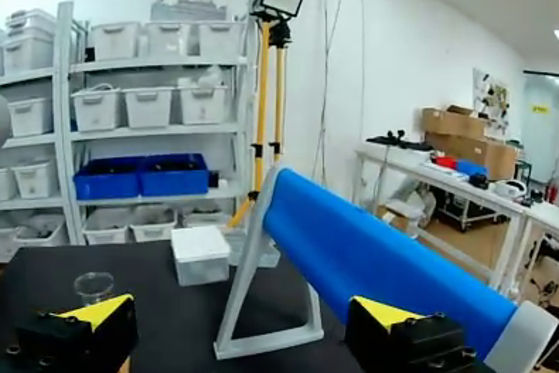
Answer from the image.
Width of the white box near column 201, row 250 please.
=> 10.7 cm wide.
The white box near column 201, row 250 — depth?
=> 56.0 cm, roughly.
